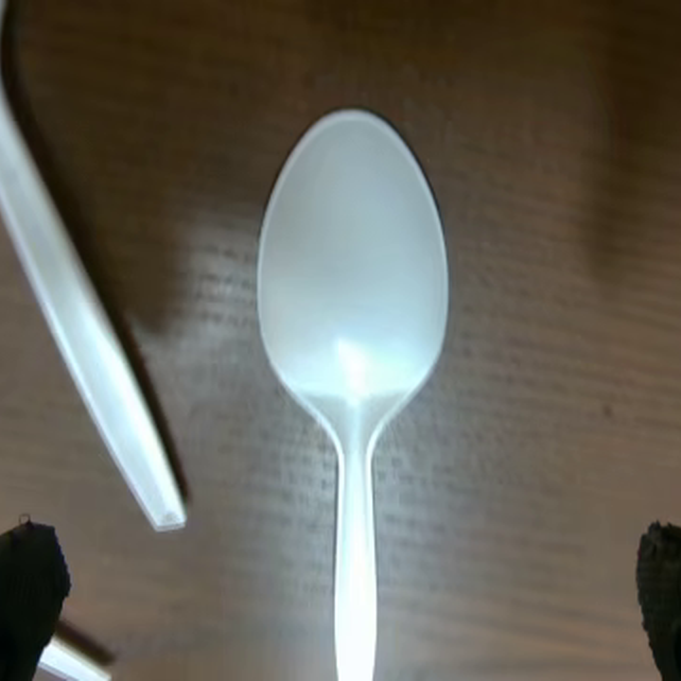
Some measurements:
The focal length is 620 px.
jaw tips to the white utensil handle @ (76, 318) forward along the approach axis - 4.3 cm
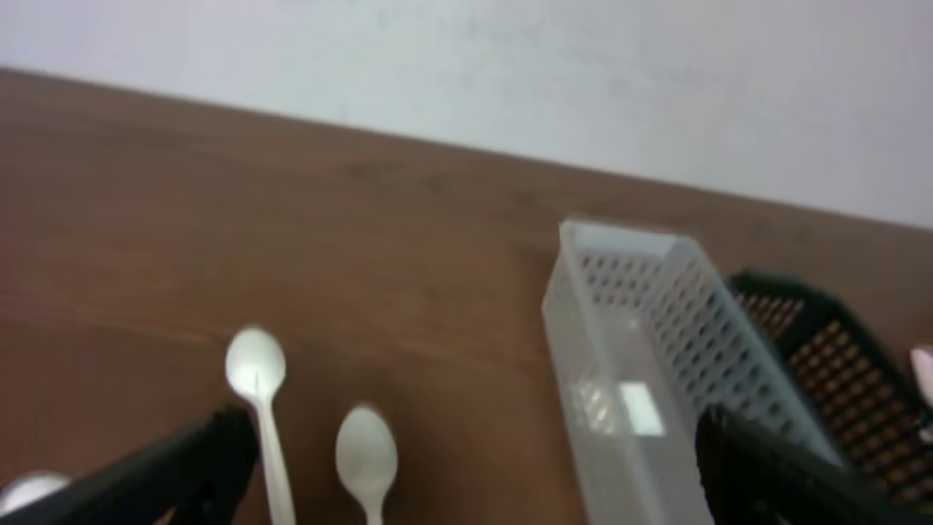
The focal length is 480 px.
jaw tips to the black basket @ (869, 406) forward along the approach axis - 20.1 cm
